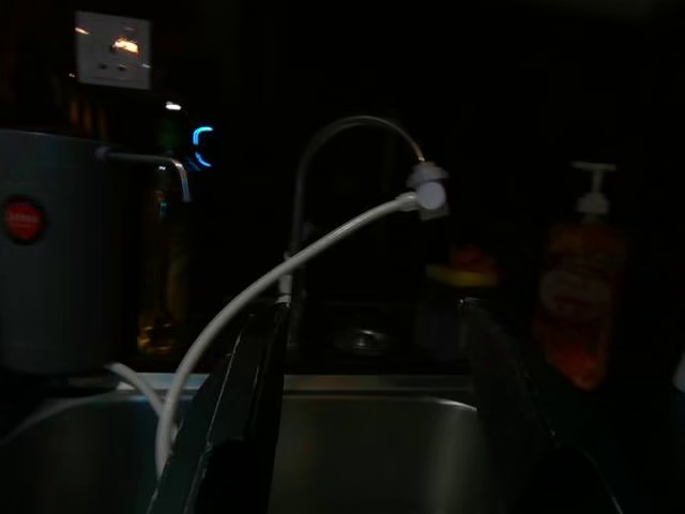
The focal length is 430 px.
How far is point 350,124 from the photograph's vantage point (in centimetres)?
49.3

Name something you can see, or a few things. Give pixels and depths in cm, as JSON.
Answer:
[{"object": "soap dispenser", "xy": [574, 290], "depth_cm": 52.1}]

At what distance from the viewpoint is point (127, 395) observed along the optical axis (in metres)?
0.463

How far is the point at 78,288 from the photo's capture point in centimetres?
43.7

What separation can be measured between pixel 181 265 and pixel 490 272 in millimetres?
386

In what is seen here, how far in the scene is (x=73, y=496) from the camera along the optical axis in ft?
1.403

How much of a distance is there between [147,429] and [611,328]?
54.1 cm

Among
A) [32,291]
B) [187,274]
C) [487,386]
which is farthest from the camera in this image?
[187,274]

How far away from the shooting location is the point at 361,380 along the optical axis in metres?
0.521

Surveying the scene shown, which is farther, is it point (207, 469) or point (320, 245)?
point (320, 245)

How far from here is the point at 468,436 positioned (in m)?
0.500

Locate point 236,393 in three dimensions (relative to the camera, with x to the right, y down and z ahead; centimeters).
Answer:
(-1.8, 2.4, 7.1)

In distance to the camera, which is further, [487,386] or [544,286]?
[544,286]

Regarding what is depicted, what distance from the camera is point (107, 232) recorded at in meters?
0.447

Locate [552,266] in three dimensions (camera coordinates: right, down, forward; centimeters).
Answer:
(26.0, 2.3, 53.8)

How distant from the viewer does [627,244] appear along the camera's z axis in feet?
1.676

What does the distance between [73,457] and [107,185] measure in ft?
0.893

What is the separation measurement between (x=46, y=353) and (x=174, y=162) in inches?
9.35
